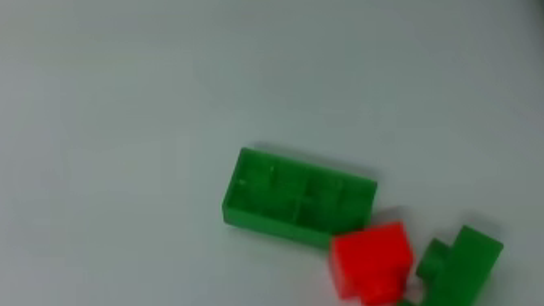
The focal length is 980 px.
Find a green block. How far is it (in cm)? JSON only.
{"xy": [282, 198], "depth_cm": 21.4}
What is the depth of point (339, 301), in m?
0.214
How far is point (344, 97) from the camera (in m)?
0.237
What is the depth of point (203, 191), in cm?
22.6
